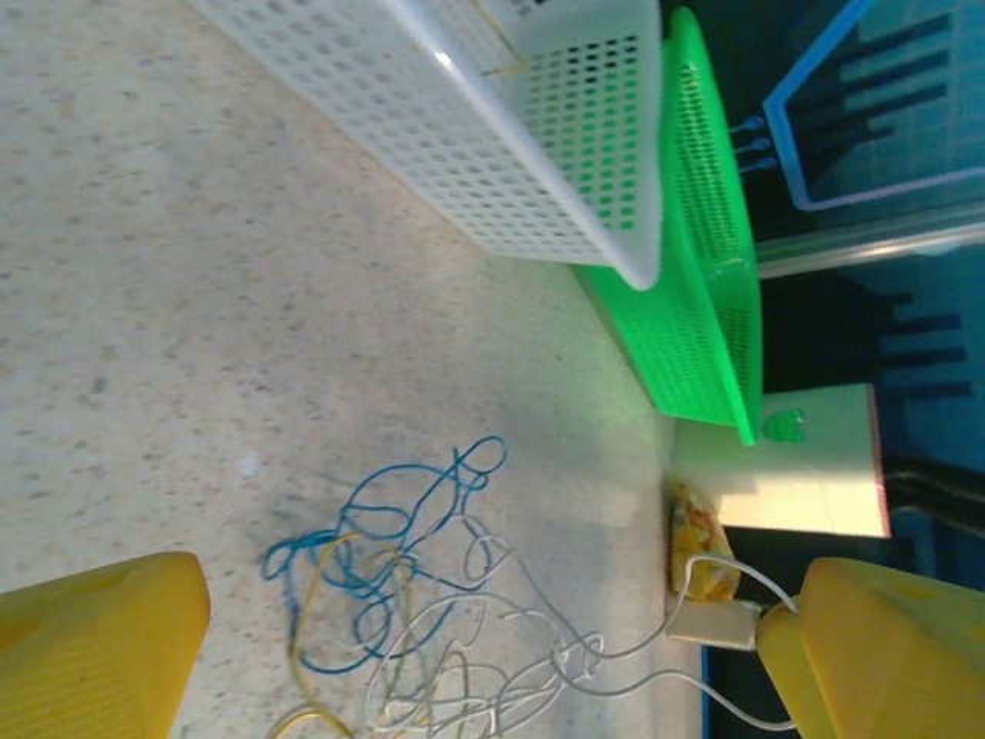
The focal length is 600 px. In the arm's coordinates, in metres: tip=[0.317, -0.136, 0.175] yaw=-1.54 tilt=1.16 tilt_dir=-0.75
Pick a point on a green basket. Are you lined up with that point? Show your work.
Green basket: pixel (693, 330)
Spot straight below the gripper: (41, 547)
Offset right in the image: about 0.399 m
Offset up in the image: about 0.156 m
Image right, in the arm's axes = (cos(yaw), sin(yaw)) = (cos(-1.54), sin(-1.54)) = (0.031, -1.000)
Image up, in the arm's axes = (-sin(yaw), cos(yaw)) = (1.000, 0.031)
Move = offset right * image right + offset up * image up = 0.399 * (0.031, -1.000) + 0.156 * (1.000, 0.031) = (0.168, -0.394) m
New position = tip + move = (0.317, -0.136) + (0.168, -0.394) = (0.485, -0.530) m
Distance to move = sqrt(0.168^2 + (-0.394)^2) = 0.428 m
Lined up (within 0.02 m)? 0.428 >= 0.02, so no
